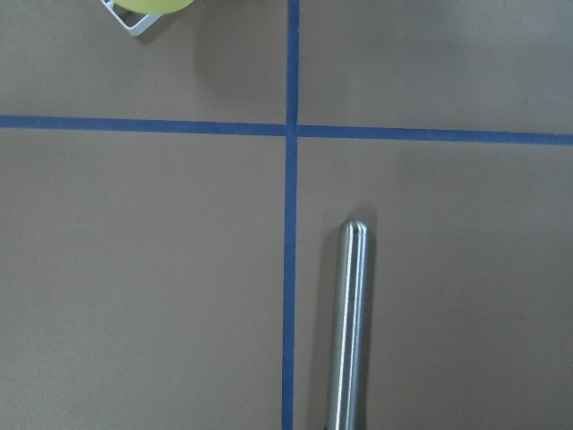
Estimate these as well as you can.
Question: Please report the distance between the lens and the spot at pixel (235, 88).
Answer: 34 cm

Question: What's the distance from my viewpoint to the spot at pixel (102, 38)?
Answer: 33 cm

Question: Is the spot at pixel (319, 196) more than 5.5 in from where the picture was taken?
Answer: yes

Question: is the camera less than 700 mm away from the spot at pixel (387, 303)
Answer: yes

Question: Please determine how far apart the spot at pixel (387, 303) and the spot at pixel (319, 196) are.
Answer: 11 cm

